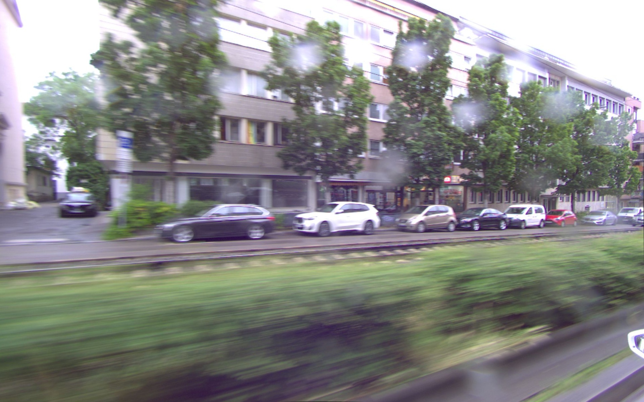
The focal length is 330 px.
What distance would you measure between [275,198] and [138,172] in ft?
39.5

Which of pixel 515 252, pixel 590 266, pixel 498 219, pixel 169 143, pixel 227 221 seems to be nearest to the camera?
pixel 515 252

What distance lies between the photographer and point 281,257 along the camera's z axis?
30.1 ft

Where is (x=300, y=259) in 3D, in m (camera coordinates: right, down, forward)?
(-0.67, 1.50, 9.13)

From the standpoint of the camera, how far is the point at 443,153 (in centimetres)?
2130

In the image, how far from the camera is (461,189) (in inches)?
1271

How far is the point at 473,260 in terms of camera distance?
134 inches

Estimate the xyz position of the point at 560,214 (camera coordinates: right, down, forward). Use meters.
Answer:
(19.91, 0.91, 27.89)

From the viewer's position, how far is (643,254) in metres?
4.73

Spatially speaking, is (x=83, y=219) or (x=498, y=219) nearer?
(x=83, y=219)

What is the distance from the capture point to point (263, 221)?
45.6 feet

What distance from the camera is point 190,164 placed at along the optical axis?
19.1 meters

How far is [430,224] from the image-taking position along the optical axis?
19.3 metres

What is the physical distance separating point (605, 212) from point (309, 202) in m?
29.7

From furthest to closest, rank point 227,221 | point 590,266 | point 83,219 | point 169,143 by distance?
point 83,219, point 169,143, point 227,221, point 590,266

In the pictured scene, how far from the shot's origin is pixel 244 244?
11564 mm

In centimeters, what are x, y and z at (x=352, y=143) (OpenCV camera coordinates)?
(170, -346, 1988)

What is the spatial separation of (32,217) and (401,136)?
22.6 meters

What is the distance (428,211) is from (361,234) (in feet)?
17.7

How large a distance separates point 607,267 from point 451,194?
2859 cm

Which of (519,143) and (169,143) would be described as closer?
(169,143)

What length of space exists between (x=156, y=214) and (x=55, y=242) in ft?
11.2

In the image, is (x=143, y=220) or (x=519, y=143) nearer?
(x=143, y=220)
